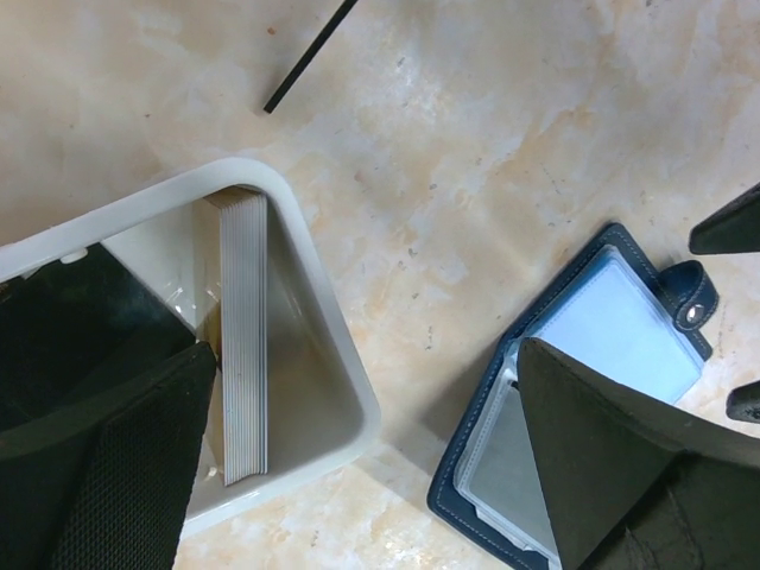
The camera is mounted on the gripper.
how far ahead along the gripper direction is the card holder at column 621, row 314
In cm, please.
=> 6.3cm
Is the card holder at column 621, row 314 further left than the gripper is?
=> nope
